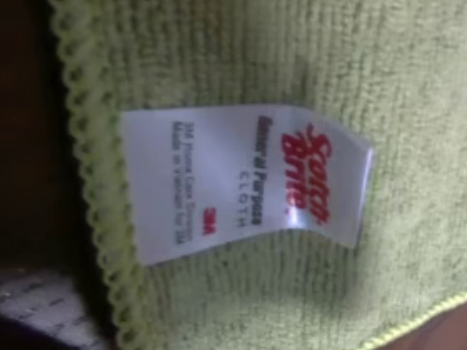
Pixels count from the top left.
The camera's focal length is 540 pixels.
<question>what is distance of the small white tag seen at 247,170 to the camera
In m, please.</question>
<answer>0.082 m.</answer>
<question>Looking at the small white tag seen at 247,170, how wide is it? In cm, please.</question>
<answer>2.1 cm.</answer>
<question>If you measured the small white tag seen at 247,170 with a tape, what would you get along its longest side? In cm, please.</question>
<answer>3.8 cm.</answer>
